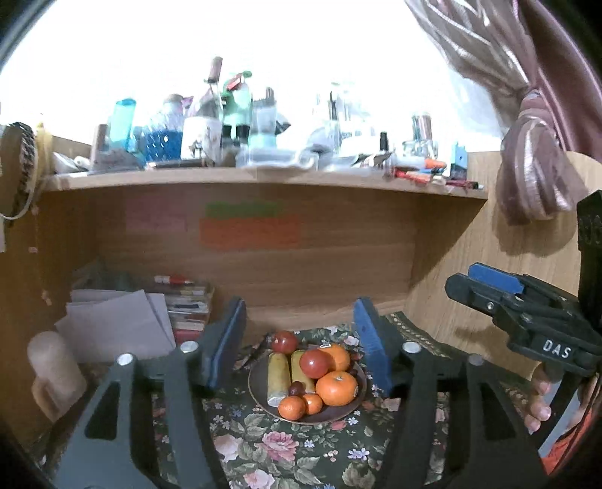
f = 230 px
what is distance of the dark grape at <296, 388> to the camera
11.3 inches

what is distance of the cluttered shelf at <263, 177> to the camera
9.3 inches

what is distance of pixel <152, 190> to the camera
15.3 inches

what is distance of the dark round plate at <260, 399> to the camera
11.3 inches

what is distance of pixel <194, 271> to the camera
17.6 inches

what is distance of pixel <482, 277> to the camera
6.4 inches

